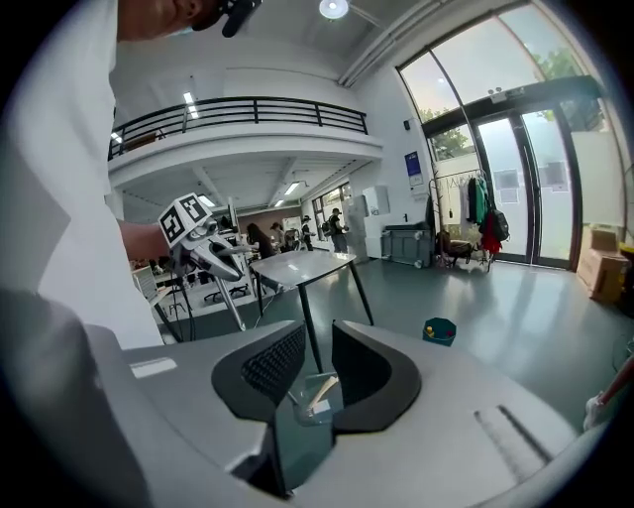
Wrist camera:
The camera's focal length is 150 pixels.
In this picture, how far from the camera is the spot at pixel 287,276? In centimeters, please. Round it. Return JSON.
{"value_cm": 101}
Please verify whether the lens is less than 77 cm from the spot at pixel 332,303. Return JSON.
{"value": false}
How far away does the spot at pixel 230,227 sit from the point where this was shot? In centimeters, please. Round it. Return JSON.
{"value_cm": 225}
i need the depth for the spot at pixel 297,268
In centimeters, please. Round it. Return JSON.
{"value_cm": 117}
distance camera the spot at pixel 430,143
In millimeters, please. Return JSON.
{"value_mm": 2150}
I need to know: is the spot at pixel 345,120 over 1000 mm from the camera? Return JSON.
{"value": true}
